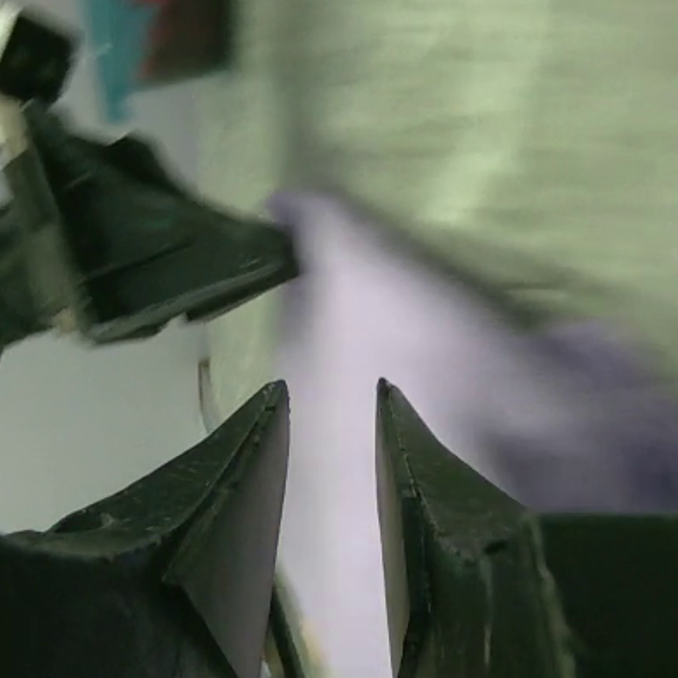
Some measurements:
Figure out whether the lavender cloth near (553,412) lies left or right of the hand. right
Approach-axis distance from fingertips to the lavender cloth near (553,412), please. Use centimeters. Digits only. 0.9
